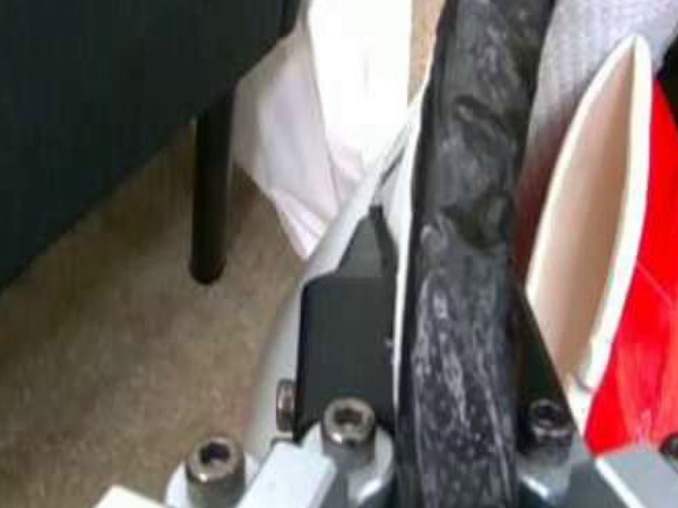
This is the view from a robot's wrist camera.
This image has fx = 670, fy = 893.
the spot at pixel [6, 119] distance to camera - 22.8 centimeters
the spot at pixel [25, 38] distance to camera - 21.7 centimeters
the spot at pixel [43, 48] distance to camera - 22.5 centimeters
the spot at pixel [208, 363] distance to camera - 48.6 centimeters
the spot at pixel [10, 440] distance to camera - 43.3 centimeters
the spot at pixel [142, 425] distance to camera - 45.7 centimeters
